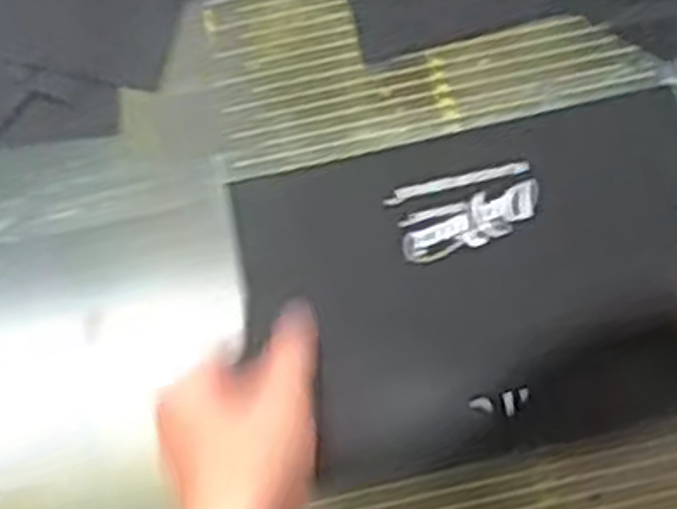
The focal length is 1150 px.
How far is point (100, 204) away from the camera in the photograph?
75.0 centimetres

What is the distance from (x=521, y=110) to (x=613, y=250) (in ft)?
0.35

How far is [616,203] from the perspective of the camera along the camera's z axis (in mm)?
721

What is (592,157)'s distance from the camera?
2.387 feet

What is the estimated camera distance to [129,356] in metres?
0.73

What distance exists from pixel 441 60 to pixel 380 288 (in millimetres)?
167

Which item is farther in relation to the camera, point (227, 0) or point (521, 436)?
point (227, 0)

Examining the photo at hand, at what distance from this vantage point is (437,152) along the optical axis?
2.428 feet

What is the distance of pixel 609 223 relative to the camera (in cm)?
71.9

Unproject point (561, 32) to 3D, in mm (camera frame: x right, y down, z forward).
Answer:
(149, -149, 759)

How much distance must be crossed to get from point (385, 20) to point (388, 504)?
317mm

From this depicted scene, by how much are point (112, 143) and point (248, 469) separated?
340mm

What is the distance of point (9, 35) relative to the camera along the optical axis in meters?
0.78

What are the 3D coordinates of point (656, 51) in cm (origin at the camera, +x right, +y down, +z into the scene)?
(21.0, -13.3, 74.5)

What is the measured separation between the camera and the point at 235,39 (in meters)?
0.77

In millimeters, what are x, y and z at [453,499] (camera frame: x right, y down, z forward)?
(68, 144, 681)

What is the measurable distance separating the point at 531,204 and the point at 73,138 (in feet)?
0.99

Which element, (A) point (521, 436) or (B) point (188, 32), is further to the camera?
(B) point (188, 32)

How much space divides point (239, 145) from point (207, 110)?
0.111 feet

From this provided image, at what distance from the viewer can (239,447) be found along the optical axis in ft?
1.62
